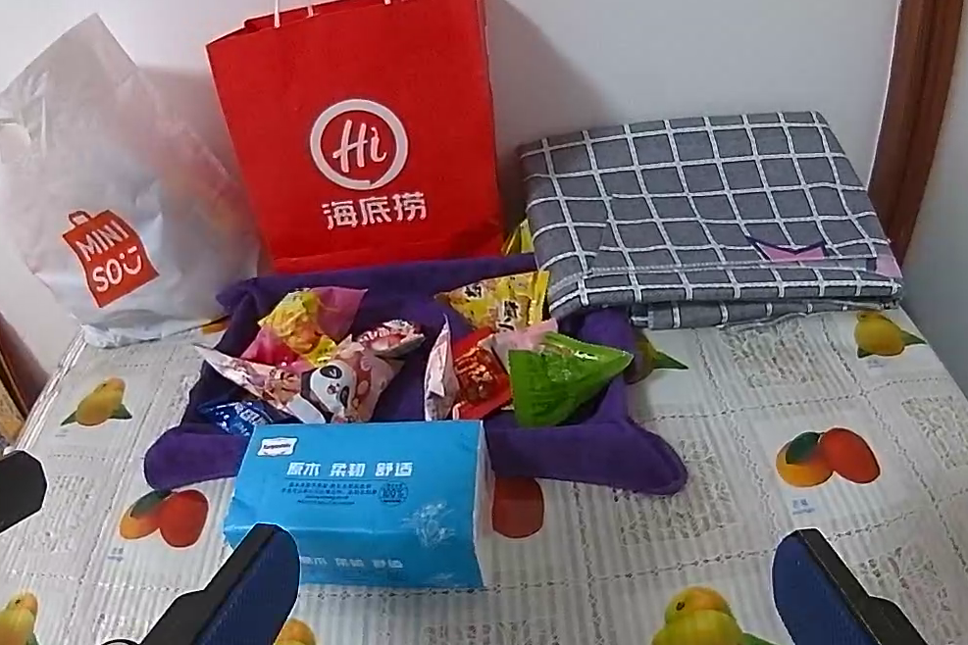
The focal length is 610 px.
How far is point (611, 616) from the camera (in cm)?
32.5
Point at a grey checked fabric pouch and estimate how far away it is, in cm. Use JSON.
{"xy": [690, 220], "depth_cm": 53.4}
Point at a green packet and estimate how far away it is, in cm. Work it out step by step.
Position in the image: (554, 379)
Opposite edges: (513, 397), (616, 349)
Apparent span = sqrt((616 - 513)**2 + (397 - 349)**2) = 114 px
Actual span ~ 8.1 cm
Distance from the camera = focal length * actual span / apparent span = 610 * 8.1 / 114 = 43.3 cm
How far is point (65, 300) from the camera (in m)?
0.49
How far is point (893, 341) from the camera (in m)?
0.48
